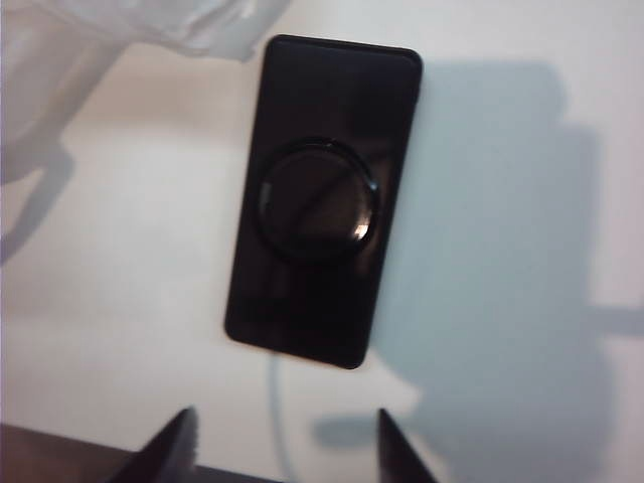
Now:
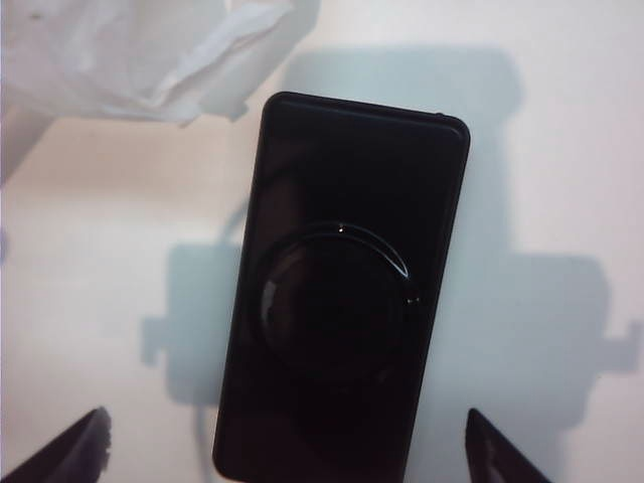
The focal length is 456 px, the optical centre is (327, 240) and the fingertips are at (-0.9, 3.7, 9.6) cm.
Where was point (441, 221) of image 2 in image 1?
[398, 132]
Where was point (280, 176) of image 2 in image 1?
[275, 101]
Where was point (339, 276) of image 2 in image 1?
[319, 177]
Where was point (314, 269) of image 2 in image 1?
[300, 172]
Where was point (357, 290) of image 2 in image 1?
[333, 188]
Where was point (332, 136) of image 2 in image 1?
[315, 67]
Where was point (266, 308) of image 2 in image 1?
[263, 204]
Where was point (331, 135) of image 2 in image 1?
[314, 66]
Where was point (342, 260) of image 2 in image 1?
[321, 165]
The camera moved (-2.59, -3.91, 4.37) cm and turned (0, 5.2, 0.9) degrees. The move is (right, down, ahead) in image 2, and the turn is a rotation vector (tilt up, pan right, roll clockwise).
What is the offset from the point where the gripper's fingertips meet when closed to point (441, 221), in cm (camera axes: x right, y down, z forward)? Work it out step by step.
Match in image 1: (398, 132)
Lens distortion: small
Corrected for the turn = (398, 132) rotated by (0, -5.2, -0.9) degrees = (354, 132)
Shift in y = 132 - 221 = -89 px
Pixels from centre = 132 - 240 = -108 px
Depth = (focal length * move down - pixels from centre * move ahead) / shift = (456 * (-3.91) - (-108) * 4.37) / (-89) = (-1782.96 - (-471.96)) / (-89) = -1311 / (-89) = 14.7 cm
Right of the camera = (x - centre x) * depth / focal length = (441 - 327) * 14.7 / 456 = 3.7 cm
Down from the camera = (y - centre y) * depth / focal length = (221 - 240) * 14.7 / 456 = -0.6 cm
From the fingertips = (right, down, depth) - fingertips = (3.7, -0.6, 14.7) - (-0.9, 3.7, 9.6) = (4.6, -4.3, 5.1) cm
Between the fingers? no
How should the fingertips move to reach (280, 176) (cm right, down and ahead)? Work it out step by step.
Match in image 1: (275, 101)
Lens distortion: small
Corrected for the turn = (275, 101) rotated by (0, -5.2, -0.9) degrees = (230, 100)
Shift in y = 100 - 176 = -76 px
Pixels from centre = 100 - 240 = -140 px
Depth = (focal length * move down - pixels from centre * move ahead) / shift = (456 * (-3.91) - (-140) * 4.37) / (-76) = (-1782.96 - (-611.8)) / (-76) = -1171.16 / (-76) = 15.4 cm
Right of the camera = (x - centre x) * depth / focal length = (280 - 327) * 15.4 / 456 = -1.6 cm
Down from the camera = (y - centre y) * depth / focal length = (176 - 240) * 15.4 / 456 = -2.2 cm
From the fingertips = (right, down, depth) - fingertips = (-1.6, -2.2, 15.4) - (-0.9, 3.7, 9.6) = (-0.7, -5.9, 5.8) cm
Between the fingers? no
